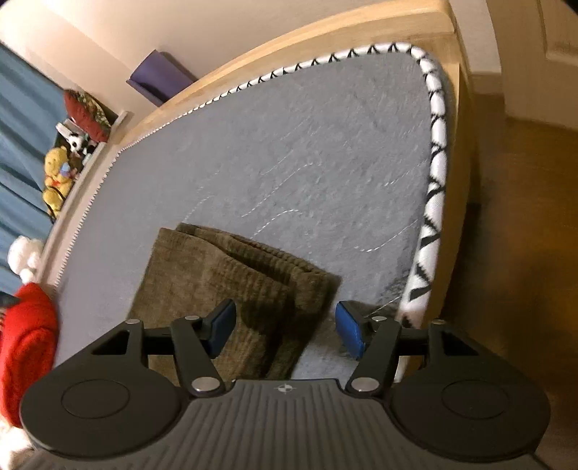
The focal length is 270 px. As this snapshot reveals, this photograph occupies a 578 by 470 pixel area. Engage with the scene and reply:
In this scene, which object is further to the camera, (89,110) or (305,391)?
(89,110)

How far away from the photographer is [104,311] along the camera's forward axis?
16.59 inches

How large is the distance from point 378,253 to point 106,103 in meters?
1.541

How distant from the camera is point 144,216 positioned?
1.529ft

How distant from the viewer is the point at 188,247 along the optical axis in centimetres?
26.1

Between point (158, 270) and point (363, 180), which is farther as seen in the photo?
point (158, 270)

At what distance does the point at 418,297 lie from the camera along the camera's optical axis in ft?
0.442

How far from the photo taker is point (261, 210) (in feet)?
0.827

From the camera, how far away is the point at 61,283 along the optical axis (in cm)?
97.2

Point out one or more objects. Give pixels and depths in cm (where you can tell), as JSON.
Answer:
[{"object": "black-and-white zigzag edging", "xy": [433, 180], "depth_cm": 15.5}, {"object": "grey quilted mattress", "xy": [289, 152], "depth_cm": 26.7}, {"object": "pants", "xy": [216, 282]}]

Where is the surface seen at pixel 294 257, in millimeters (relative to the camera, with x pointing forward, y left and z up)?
(200, -5, -10)

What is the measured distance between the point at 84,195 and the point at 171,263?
1280 millimetres

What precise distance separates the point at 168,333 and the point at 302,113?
27.7 cm

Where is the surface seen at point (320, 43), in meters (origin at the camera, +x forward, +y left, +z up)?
(0.294, -0.045, 0.271)

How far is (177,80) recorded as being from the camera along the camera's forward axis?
967 mm

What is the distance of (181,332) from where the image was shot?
84 millimetres

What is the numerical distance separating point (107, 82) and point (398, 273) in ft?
5.223

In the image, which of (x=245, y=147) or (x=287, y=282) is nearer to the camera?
(x=287, y=282)
